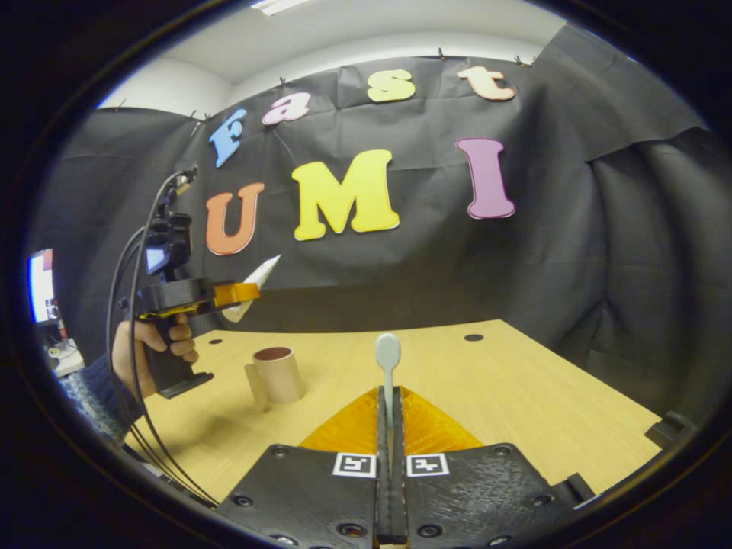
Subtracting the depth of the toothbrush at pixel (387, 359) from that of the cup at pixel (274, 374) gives 7 inches.
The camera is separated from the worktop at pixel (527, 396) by 10 inches.
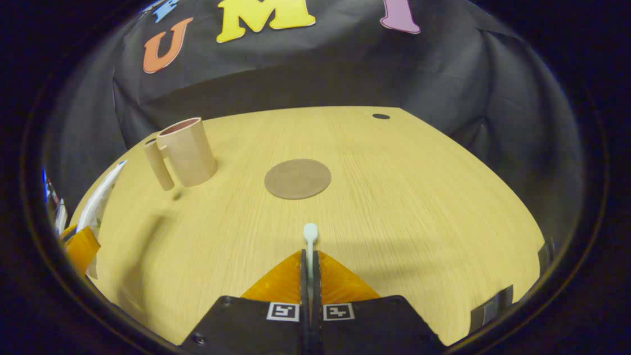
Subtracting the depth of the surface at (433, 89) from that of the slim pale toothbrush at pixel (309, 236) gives -13 inches.
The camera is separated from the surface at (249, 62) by 18 inches.
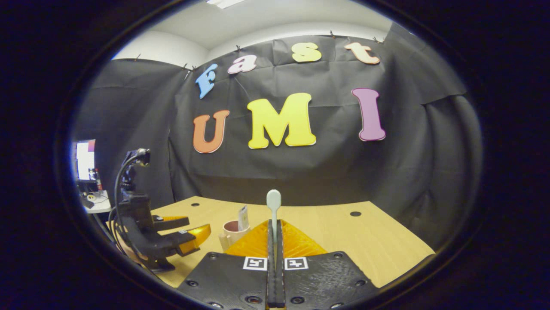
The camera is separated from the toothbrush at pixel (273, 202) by 6 inches.
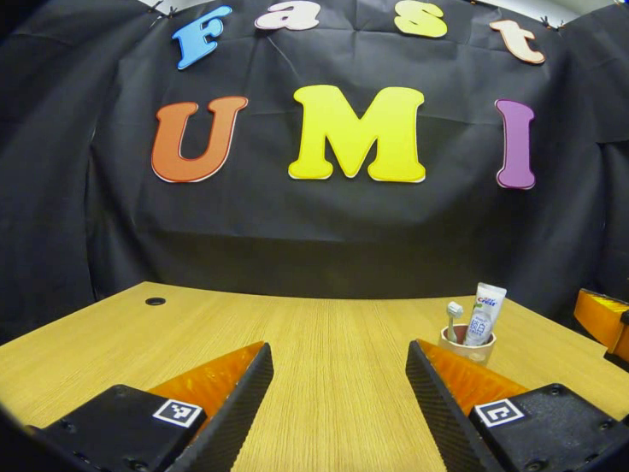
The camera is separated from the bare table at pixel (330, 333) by 14 inches.
